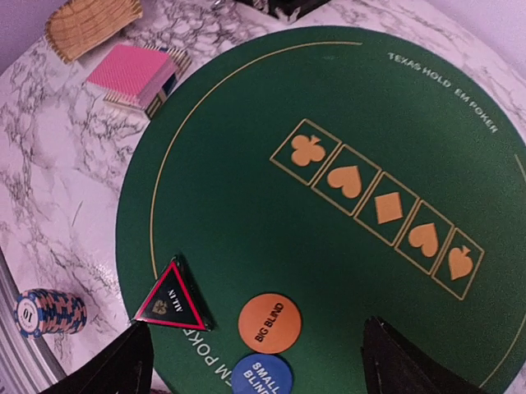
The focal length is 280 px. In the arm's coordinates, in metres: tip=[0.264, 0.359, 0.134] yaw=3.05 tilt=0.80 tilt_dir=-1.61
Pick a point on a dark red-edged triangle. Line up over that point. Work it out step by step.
Dark red-edged triangle: pixel (170, 299)
Where the gripper would land: (266, 313)
Gap right in the picture ≈ -0.075 m
Gap up in the picture ≈ 0.009 m
Picture right, in the arm's axes = (cos(yaw), sin(yaw)) = (cos(3.05), sin(3.05)) = (-0.996, 0.091)
Picture up, in the arm's axes = (-sin(yaw), cos(yaw)) = (-0.091, -0.996)
Move = gap right × picture right + gap up × picture up = -0.075 × (-0.996, 0.091) + 0.009 × (-0.091, -0.996) = (0.074, -0.016) m
New position = tip + move = (0.264, 0.359) + (0.074, -0.016) = (0.338, 0.343) m
Length of the move = √(0.074² + (-0.016)²) = 0.076 m
Lined up before the move (within 0.02 m)? 0.076 ≥ 0.02, so no
